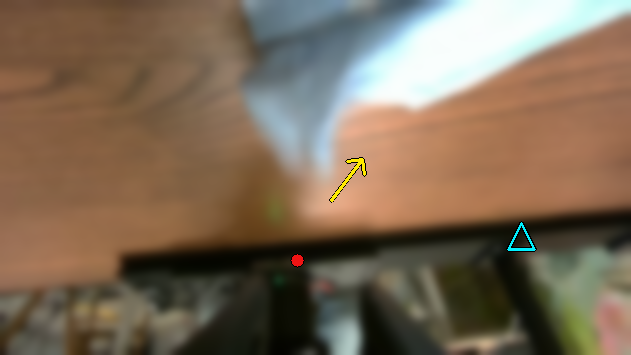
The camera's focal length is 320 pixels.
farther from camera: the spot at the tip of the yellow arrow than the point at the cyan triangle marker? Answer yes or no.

No

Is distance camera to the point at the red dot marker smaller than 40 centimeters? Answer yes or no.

Yes

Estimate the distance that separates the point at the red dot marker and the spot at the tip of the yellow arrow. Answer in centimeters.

12.8

